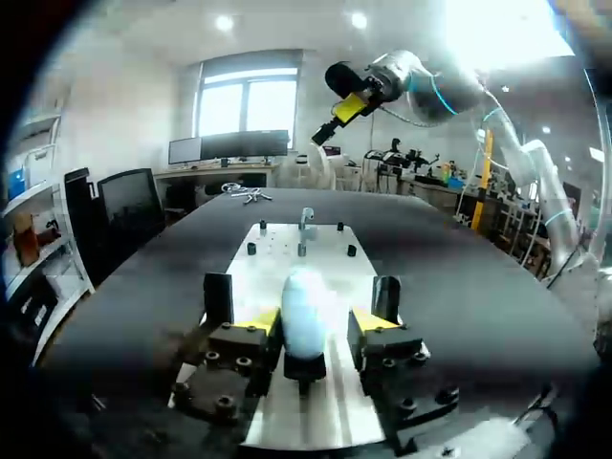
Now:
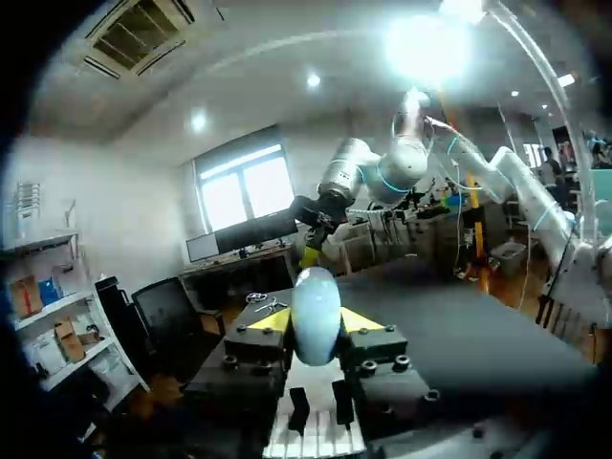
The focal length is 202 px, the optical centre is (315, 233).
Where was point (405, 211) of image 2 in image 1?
[404, 170]
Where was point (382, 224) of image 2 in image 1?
[374, 175]
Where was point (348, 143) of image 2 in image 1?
[403, 52]
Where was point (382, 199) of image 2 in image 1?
[426, 111]
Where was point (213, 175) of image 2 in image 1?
[218, 81]
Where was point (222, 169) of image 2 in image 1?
[229, 78]
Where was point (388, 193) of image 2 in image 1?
[435, 106]
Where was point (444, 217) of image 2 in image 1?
[442, 189]
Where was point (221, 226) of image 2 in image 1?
[210, 133]
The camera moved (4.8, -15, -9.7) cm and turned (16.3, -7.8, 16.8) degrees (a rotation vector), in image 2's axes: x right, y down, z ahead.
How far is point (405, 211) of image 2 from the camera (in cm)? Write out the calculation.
Same point in image 1: (404, 170)
Lens distortion: too large to triangulate
Estimated depth ≈ 177.7 cm
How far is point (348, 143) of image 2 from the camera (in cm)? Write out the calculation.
Same point in image 1: (403, 52)
Lens distortion: too large to triangulate
Estimated depth ≈ 48.9 cm
